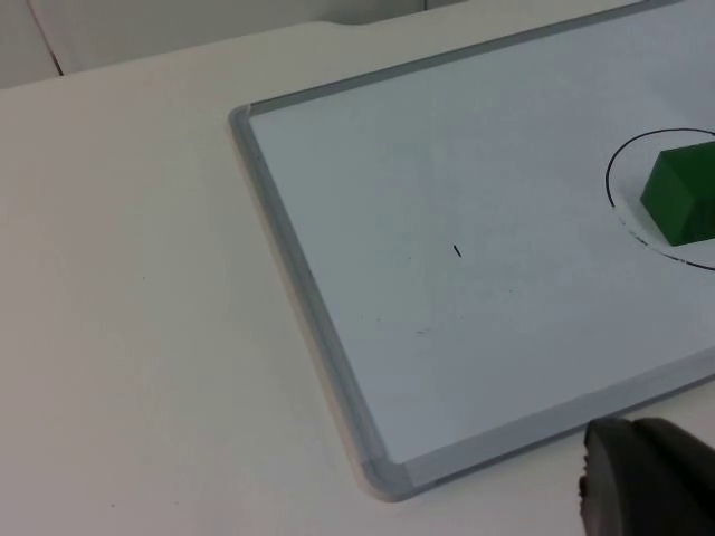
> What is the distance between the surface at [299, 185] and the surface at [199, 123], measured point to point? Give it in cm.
As the crow flies, the surface at [299, 185] to the surface at [199, 123] is 13.4cm.
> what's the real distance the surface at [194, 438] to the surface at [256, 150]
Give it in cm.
The vector from the surface at [194, 438] to the surface at [256, 150] has a length of 27.5cm.
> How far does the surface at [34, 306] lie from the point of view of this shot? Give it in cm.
From where the picture was taken, the surface at [34, 306] is about 50.1cm away.
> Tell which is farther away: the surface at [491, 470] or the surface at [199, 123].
Comparing the surface at [491, 470] with the surface at [199, 123], the object at greater depth is the surface at [199, 123].
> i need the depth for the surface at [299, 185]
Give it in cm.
The distance between the lens and the surface at [299, 185] is 56.8cm.
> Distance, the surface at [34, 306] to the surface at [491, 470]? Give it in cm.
The Euclidean distance from the surface at [34, 306] to the surface at [491, 470] measures 34.1cm.
